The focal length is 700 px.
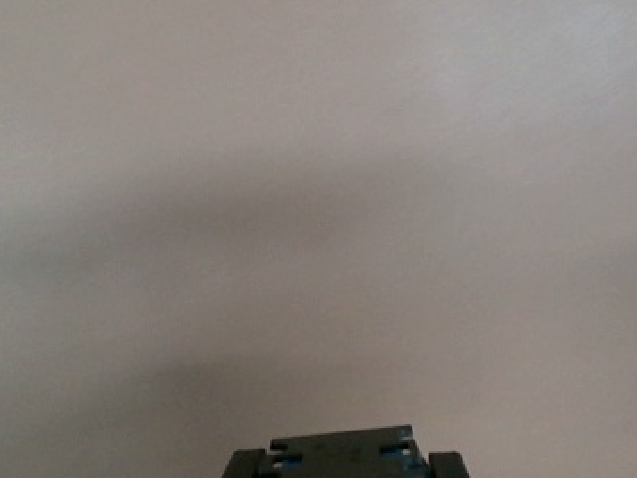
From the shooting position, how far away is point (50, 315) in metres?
0.307

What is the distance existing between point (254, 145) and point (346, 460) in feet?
0.568

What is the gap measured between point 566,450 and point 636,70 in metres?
0.167

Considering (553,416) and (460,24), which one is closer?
(460,24)

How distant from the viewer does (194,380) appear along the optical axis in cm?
30.7

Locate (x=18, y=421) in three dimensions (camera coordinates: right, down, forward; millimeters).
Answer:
(-129, 79, 316)

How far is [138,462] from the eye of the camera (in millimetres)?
315

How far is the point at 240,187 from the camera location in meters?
0.292

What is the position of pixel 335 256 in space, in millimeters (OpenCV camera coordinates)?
(8, 7, 294)

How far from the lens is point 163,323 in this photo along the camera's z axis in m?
0.304

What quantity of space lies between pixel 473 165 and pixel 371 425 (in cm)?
12.1

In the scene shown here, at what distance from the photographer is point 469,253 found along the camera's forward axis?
11.38 inches

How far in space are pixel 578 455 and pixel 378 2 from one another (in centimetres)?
21.4

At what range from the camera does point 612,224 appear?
0.282 metres

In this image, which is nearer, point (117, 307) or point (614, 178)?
point (614, 178)

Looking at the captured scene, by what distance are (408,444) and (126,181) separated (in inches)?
7.51

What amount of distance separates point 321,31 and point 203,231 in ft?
0.314

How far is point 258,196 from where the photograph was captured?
11.50 inches

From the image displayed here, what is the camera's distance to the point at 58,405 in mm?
313

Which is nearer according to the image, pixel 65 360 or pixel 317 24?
pixel 317 24

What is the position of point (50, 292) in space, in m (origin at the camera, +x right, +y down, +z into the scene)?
(-0.112, 0.023, 0.306)
